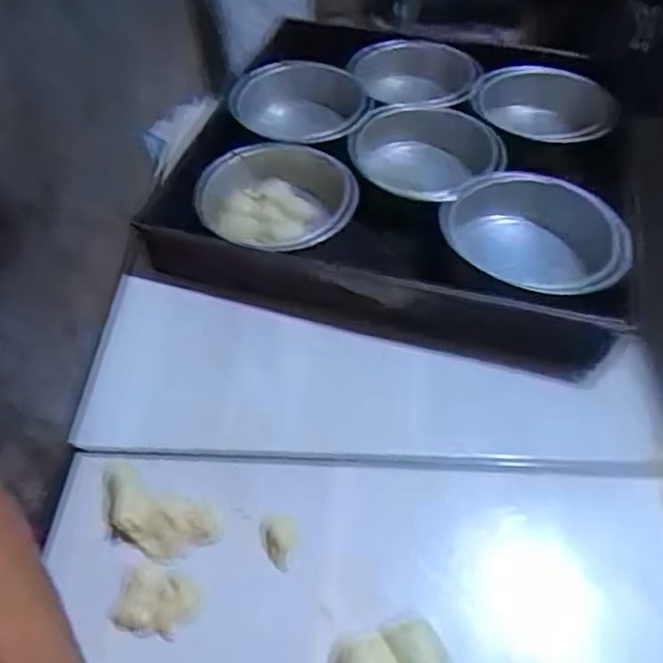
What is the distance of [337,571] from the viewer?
0.408m

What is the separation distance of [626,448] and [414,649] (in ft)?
0.790

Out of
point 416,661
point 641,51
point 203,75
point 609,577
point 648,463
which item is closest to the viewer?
point 416,661

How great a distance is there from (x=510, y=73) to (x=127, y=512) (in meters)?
0.671

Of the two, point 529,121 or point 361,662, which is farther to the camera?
point 529,121

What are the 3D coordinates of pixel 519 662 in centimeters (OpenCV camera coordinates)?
(12.2, 21.5, 37.3)

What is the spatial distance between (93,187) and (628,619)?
1.220 metres

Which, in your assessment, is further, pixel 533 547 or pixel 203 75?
pixel 203 75

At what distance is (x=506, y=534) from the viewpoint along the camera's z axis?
42.1 cm

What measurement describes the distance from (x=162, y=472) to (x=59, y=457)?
0.681m

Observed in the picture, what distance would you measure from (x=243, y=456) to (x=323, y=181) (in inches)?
12.51

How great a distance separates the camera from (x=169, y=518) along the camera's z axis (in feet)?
1.336

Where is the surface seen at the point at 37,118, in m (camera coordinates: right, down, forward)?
(-0.598, -0.433, 1.124)

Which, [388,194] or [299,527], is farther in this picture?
[388,194]

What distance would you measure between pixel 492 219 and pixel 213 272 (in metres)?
0.301

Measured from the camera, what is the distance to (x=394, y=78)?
80.0 cm

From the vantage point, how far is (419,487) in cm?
44.0

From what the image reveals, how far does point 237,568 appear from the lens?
1.350 ft

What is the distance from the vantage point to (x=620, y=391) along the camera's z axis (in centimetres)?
48.2

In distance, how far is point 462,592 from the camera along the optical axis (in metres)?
0.400

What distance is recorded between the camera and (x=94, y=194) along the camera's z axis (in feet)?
4.017

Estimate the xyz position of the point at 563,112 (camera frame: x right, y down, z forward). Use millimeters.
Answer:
(299, -284, 735)

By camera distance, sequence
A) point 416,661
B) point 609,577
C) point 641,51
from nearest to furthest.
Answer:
point 416,661 → point 609,577 → point 641,51
